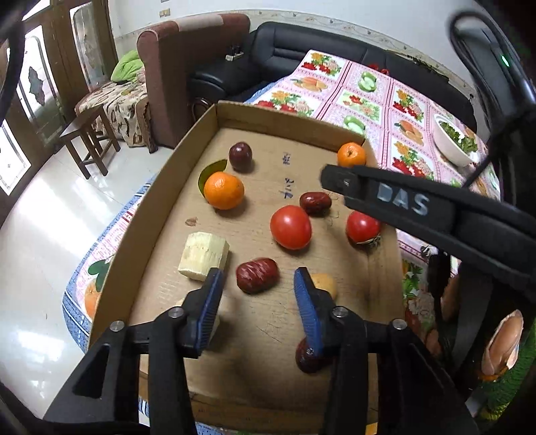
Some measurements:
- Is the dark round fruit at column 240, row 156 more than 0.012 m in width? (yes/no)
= Yes
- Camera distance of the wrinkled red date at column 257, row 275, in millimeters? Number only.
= 139
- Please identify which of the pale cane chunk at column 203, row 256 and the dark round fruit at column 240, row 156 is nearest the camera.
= pale cane chunk
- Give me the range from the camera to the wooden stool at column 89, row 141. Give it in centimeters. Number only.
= 100.3
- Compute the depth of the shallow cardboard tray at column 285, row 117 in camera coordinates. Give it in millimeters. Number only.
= 235
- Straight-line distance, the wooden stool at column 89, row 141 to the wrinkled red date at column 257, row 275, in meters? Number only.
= 1.574
